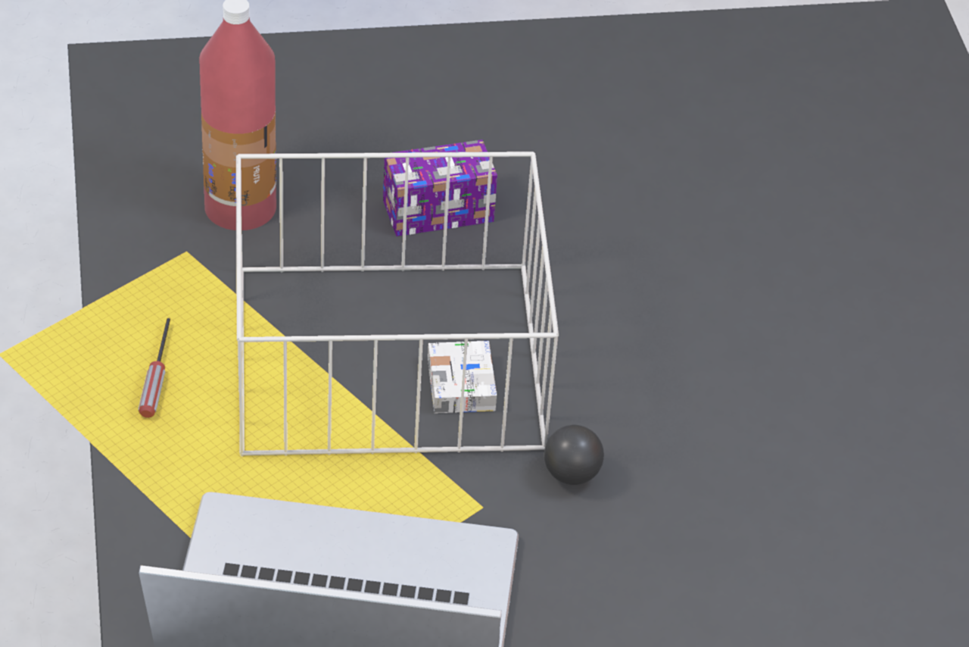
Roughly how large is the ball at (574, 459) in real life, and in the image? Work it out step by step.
Physical size ≈ 6.5 cm
Edge pixels: (574, 425), (574, 484)
Apparent size = 484 − 425 = 59 px
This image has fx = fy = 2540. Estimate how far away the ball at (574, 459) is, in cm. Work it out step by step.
Distance = focal length × physical size / apparent size = 2540 × 6.5 / 59 = 279.8 cm
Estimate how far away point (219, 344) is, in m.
2.96
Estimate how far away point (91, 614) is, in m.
3.49
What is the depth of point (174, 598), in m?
2.48
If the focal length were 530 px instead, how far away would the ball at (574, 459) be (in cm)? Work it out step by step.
Distance = focal length × physical size / apparent size = 530 × 6.5 / 59 = 58.4 cm
